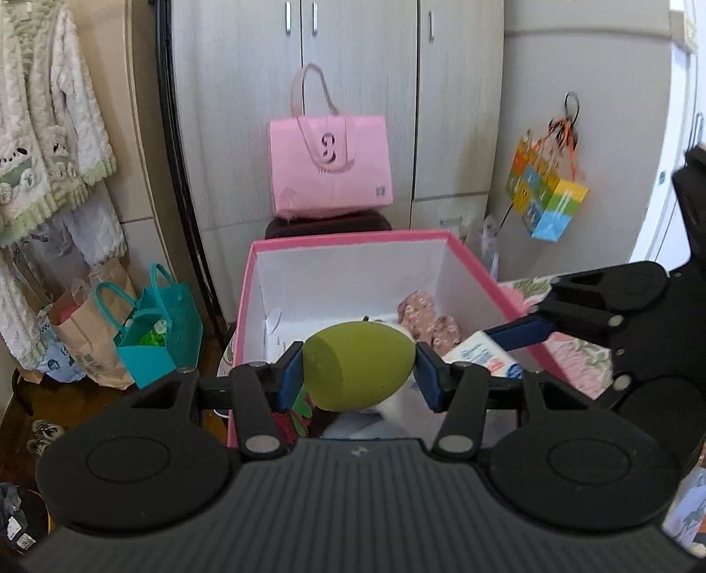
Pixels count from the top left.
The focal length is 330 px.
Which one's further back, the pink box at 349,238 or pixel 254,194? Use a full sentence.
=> Seen from the camera, of the pink box at 349,238 and pixel 254,194 the further one is pixel 254,194.
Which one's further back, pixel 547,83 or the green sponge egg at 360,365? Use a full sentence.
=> Seen from the camera, of pixel 547,83 and the green sponge egg at 360,365 the further one is pixel 547,83.
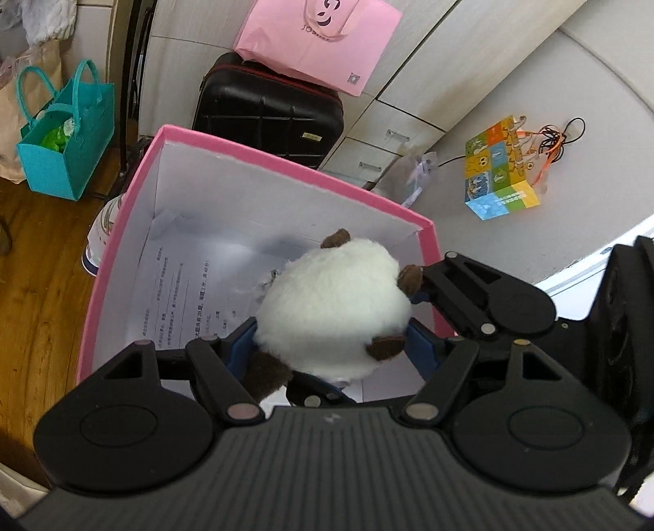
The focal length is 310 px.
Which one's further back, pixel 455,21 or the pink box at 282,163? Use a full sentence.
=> Seen from the camera, of pixel 455,21 and the pink box at 282,163 the further one is pixel 455,21.
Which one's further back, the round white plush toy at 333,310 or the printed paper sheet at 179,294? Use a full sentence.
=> Seen from the camera, of the round white plush toy at 333,310 and the printed paper sheet at 179,294 the further one is the printed paper sheet.
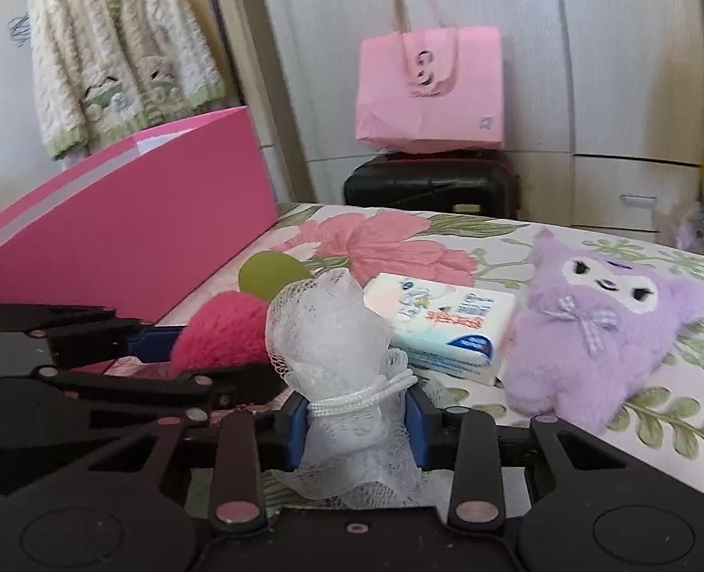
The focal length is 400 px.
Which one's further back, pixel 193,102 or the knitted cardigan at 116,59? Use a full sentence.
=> Seen from the camera, of pixel 193,102 and the knitted cardigan at 116,59 the further one is pixel 193,102.
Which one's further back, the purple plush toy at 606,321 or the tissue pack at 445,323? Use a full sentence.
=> Seen from the camera, of the purple plush toy at 606,321 and the tissue pack at 445,323 the further one is the tissue pack.
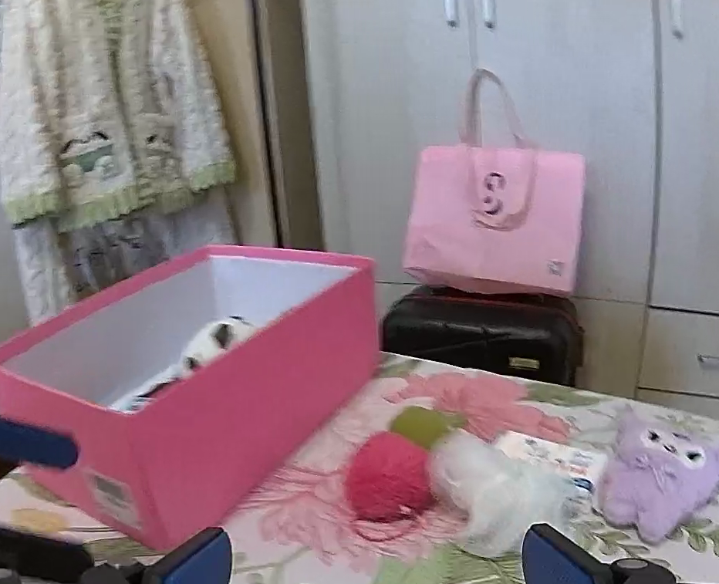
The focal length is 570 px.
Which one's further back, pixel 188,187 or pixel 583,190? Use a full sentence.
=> Seen from the camera, of pixel 188,187 and pixel 583,190 the further one is pixel 188,187.
